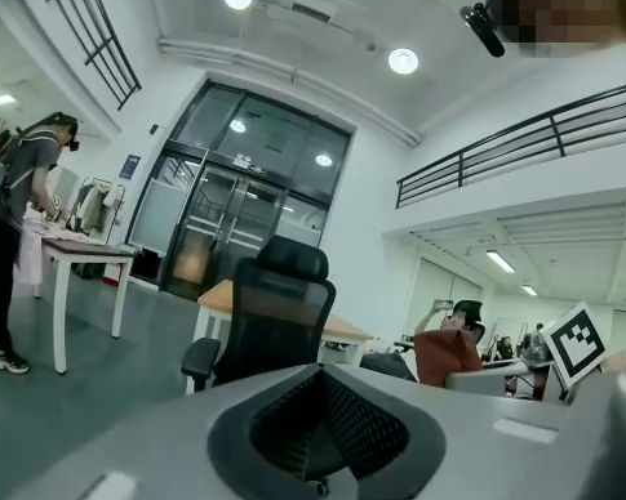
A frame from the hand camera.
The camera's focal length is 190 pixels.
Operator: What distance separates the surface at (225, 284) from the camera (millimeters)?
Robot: 1432 mm.
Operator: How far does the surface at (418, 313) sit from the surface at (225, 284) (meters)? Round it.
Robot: 4.18 m.
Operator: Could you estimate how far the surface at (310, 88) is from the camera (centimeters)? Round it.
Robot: 350 cm.
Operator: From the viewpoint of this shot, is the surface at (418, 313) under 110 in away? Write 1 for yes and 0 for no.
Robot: 0
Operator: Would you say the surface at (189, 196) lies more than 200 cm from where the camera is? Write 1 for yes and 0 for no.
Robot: 1
